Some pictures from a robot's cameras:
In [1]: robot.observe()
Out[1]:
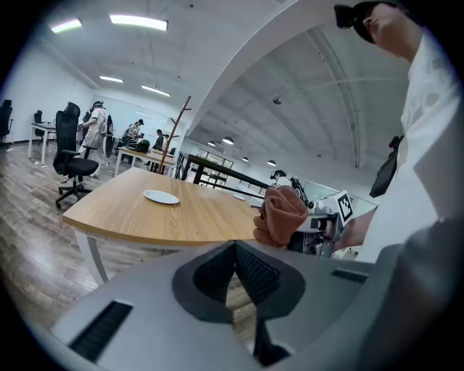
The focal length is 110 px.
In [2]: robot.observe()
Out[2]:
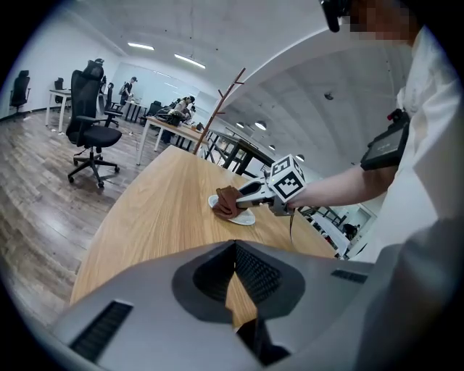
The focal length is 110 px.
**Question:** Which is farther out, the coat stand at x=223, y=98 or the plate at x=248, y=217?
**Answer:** The coat stand, by depth.

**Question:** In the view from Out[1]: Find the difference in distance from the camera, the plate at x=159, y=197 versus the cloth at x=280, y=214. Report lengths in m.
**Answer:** Estimated 0.36 metres.

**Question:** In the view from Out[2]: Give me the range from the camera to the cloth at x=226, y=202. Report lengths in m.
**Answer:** Estimated at 0.28 metres.

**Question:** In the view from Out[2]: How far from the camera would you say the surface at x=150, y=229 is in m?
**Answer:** Estimated at 0.17 metres.

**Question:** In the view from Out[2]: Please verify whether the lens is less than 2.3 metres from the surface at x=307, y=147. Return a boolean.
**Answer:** False

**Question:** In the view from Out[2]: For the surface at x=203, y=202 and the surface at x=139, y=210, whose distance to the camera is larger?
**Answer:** Farther: the surface at x=203, y=202

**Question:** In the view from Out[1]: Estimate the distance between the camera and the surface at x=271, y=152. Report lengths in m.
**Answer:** The camera is 6.19 metres from the surface at x=271, y=152.

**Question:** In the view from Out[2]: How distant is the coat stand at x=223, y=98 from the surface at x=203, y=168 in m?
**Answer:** 0.89 metres

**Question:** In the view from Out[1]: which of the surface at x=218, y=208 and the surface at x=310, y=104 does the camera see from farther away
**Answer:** I'd go with the surface at x=310, y=104.

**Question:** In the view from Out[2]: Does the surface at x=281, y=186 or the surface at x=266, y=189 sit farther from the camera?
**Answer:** Probably the surface at x=266, y=189.

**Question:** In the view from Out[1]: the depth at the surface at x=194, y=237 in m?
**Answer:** Close to 0.34 metres.

